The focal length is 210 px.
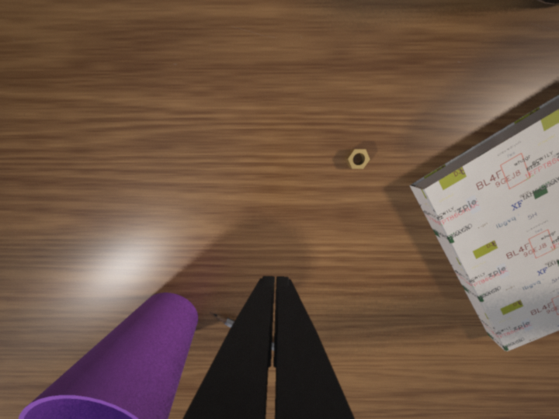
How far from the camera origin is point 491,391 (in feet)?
0.893

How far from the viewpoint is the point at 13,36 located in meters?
0.158

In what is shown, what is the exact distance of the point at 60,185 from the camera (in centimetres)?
19.4

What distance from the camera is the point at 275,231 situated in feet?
0.675

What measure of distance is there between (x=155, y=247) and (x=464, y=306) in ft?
1.118

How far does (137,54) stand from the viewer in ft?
0.528

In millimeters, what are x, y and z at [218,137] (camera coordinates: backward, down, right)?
(-179, -62, -53)

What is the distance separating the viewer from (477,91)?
0.544 ft

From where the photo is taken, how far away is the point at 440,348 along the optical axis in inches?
9.86

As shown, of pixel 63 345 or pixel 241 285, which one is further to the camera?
pixel 63 345

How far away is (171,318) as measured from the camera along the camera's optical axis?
0.201m

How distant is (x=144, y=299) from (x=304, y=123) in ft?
0.827

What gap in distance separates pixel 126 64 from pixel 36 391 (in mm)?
440

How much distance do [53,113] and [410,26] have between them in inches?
11.55

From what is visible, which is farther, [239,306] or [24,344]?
[24,344]

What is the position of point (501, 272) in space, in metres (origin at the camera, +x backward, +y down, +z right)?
(-0.194, 0.059, 0.209)
